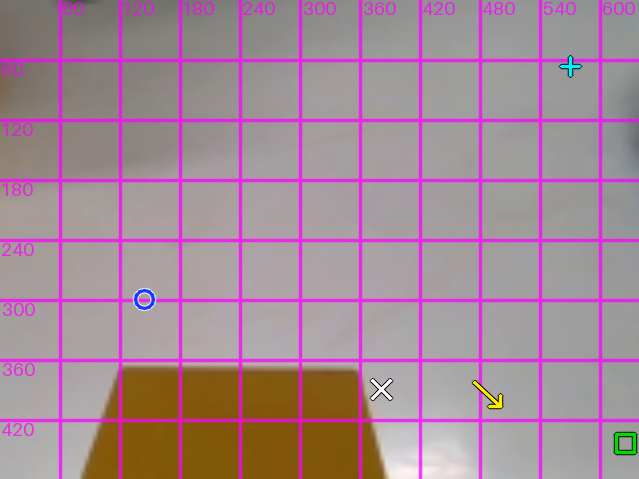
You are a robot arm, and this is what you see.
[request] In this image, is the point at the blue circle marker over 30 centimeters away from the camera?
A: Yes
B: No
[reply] B
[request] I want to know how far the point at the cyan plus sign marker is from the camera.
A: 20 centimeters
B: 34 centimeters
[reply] A
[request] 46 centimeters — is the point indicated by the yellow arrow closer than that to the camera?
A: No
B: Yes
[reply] B
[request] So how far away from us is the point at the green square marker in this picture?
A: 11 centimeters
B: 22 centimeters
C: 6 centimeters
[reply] B
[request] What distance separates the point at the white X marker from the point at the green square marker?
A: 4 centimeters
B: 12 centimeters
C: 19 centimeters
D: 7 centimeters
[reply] D
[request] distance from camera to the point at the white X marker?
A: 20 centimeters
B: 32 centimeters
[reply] A
